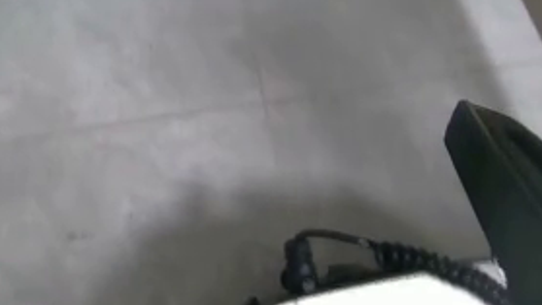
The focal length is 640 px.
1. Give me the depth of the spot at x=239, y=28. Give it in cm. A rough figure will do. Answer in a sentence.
In camera coordinates, the spot at x=239, y=28 has a depth of 82 cm.
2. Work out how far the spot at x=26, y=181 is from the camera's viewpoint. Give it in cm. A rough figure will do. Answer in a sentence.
In camera coordinates, the spot at x=26, y=181 has a depth of 73 cm.
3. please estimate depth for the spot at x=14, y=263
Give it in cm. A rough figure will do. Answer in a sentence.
The spot at x=14, y=263 sits 71 cm from the camera.
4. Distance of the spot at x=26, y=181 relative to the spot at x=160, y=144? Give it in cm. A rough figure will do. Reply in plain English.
Straight-line distance, the spot at x=160, y=144 to the spot at x=26, y=181: 17 cm.
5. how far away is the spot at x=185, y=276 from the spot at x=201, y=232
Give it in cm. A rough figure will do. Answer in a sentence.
In the real scene, the spot at x=201, y=232 and the spot at x=185, y=276 are separated by 6 cm, point to point.
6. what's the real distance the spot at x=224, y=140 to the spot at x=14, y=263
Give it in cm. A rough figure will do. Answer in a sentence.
The actual distance between the spot at x=224, y=140 and the spot at x=14, y=263 is close to 29 cm.
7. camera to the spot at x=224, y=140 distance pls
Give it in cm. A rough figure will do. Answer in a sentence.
The estimated depth of the spot at x=224, y=140 from the camera is 79 cm.
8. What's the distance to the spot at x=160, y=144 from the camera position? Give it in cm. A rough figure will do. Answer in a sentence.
In this image, the depth of the spot at x=160, y=144 is roughly 77 cm.
